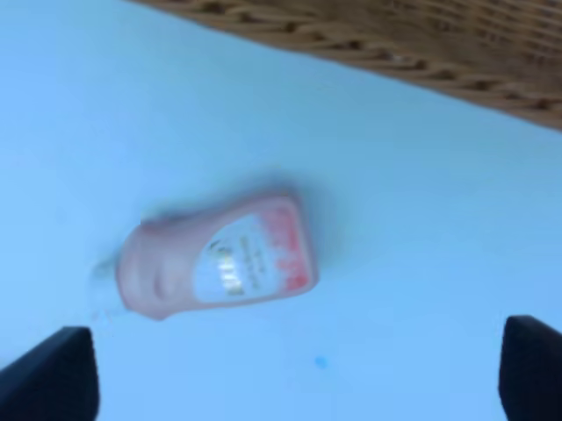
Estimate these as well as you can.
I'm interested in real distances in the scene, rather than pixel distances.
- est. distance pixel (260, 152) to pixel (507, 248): 14.8 centimetres
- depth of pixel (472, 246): 30.0 centimetres
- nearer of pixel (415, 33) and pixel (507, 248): pixel (415, 33)
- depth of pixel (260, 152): 28.3 centimetres
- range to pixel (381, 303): 30.2 centimetres
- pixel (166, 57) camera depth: 27.2 centimetres
